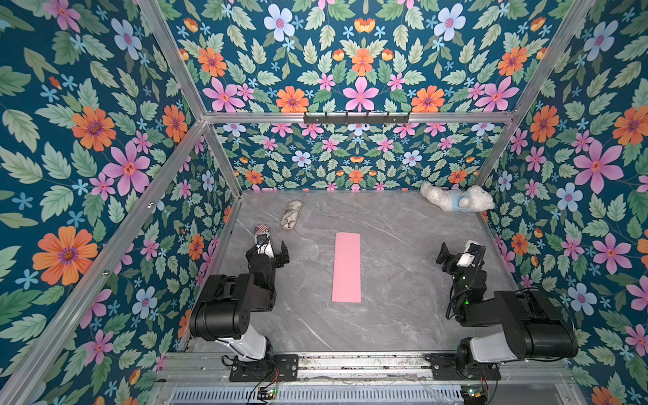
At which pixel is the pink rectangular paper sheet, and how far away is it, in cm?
(346, 285), 92.1 cm
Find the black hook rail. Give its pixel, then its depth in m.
(367, 119), 0.936 m
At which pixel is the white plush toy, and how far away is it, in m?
(473, 198), 1.073 m
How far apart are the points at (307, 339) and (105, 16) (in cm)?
101.5
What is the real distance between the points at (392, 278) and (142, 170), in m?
0.876
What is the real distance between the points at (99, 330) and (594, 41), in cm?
146.2
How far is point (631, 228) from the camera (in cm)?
59.2
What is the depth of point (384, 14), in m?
0.708
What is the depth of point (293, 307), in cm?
87.8
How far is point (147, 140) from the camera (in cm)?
71.5
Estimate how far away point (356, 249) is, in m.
1.022
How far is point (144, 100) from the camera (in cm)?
70.6
